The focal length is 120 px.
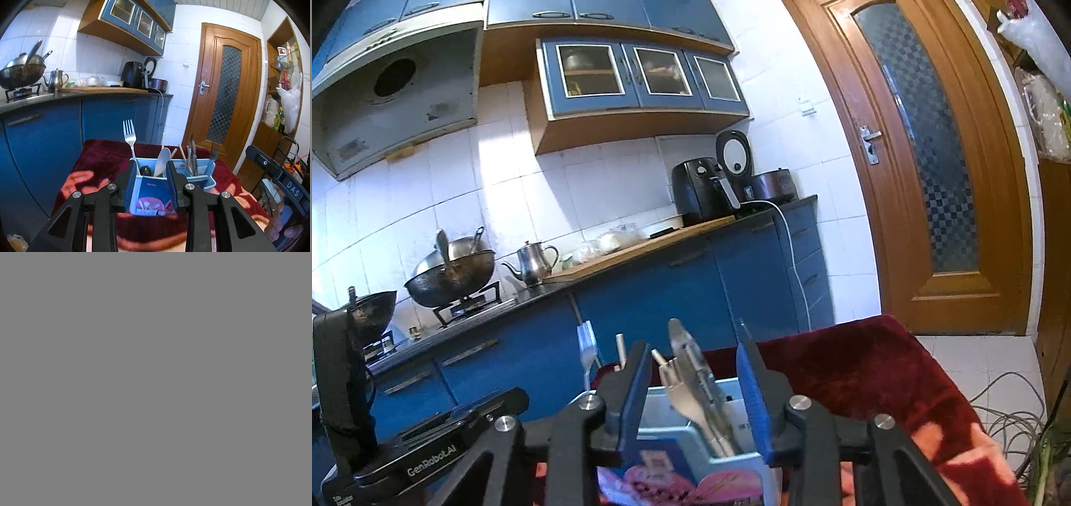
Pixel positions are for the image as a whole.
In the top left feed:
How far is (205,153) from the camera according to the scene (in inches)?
20.43

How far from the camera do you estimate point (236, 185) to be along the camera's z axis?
1.064 feet

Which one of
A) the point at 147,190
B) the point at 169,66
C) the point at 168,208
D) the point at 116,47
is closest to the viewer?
the point at 147,190

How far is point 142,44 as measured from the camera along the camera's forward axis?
101.6 cm

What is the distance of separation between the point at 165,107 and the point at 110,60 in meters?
0.885

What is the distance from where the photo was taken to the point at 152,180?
176mm

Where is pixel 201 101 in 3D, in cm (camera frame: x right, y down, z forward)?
(60.1, -37.4, 134.6)

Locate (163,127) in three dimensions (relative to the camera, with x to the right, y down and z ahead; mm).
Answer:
(155, -74, 1639)

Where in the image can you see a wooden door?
(224,93)

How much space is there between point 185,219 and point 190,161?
13.8 centimetres

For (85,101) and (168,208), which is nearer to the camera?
(168,208)

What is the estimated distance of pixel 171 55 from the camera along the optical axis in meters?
1.346

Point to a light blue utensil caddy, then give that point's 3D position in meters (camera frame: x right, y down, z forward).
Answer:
(210,167), at (0.141, 0.085, 0.259)

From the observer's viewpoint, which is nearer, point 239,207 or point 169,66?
point 239,207

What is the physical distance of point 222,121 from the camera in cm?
129.9

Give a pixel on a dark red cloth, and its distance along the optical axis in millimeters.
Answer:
(101, 155), 390 millimeters

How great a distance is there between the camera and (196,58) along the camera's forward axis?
1223 mm

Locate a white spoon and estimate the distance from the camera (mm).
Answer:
(162, 161), 230 mm

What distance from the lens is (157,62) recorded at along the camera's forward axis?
1.459 metres

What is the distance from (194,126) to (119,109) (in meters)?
1.054

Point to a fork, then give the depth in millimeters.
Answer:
(130,140), 250 millimeters

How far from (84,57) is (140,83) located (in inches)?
24.25
